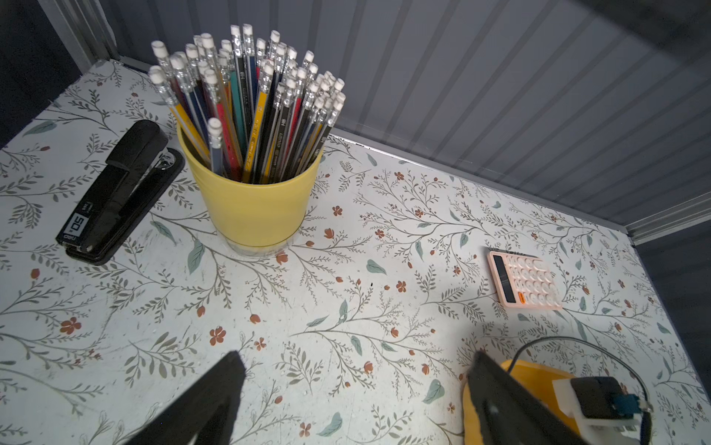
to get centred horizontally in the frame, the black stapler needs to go right.
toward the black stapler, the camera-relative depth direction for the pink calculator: closer
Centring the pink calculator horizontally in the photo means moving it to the left.
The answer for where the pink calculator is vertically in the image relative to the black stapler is down.
